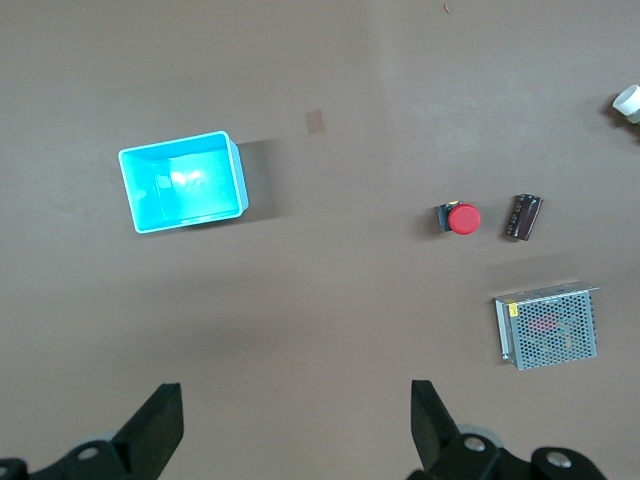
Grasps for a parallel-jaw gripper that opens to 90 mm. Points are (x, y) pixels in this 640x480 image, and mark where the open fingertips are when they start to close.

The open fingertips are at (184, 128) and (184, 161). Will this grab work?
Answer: Yes

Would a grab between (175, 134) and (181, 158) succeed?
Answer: Yes

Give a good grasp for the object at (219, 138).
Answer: [[172, 133], [180, 159]]

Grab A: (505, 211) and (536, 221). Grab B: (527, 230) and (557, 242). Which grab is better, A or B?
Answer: A

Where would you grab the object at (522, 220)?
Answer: [[516, 245], [525, 188]]

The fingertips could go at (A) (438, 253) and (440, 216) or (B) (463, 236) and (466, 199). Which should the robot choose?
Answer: B

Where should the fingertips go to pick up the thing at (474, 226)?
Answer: [[451, 239], [462, 195]]

